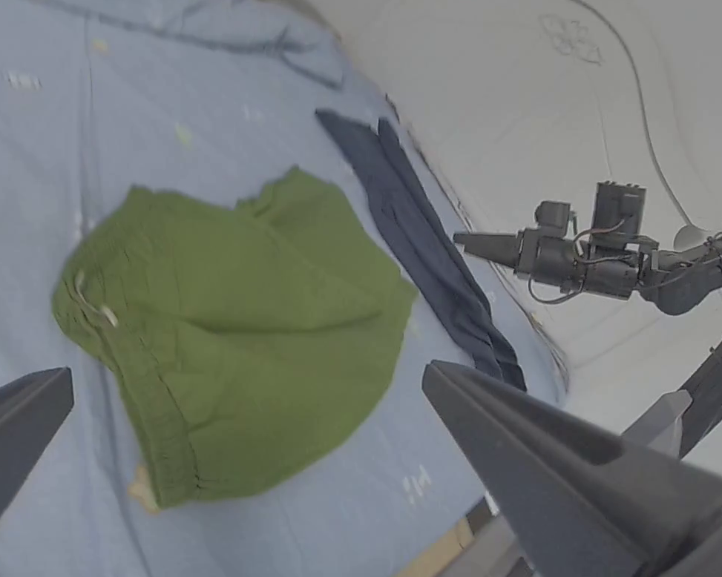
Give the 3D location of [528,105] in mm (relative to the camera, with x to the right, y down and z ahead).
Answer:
(484, -465, 977)

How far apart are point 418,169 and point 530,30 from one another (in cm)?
52.7

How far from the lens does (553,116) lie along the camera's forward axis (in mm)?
944

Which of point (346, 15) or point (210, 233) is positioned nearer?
point (210, 233)

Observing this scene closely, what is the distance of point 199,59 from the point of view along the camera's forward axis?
0.613 metres

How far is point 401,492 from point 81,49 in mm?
742

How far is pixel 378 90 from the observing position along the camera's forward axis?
1.247 m

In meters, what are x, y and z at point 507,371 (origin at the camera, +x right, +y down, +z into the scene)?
(0.258, 0.150, 0.699)

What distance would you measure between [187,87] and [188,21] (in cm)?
22.8

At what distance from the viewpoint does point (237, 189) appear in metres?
0.495

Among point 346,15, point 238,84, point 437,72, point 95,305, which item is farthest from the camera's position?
point 346,15

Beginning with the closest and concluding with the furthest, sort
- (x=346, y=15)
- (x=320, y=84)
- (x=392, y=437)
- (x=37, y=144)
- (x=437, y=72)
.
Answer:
(x=37, y=144) → (x=392, y=437) → (x=320, y=84) → (x=437, y=72) → (x=346, y=15)

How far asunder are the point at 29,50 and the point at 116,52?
15.6 cm

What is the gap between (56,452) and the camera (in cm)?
21.4

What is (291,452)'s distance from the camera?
331 mm

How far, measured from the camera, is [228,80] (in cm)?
64.1

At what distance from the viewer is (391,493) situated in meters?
0.422

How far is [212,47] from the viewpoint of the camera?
673 millimetres

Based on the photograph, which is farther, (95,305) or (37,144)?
(37,144)

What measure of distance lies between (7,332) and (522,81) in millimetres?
1216

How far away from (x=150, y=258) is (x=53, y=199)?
4.84 inches

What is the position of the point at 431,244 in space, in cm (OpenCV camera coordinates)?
(14.5, -8.7, 80.7)

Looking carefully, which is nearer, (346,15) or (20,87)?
(20,87)
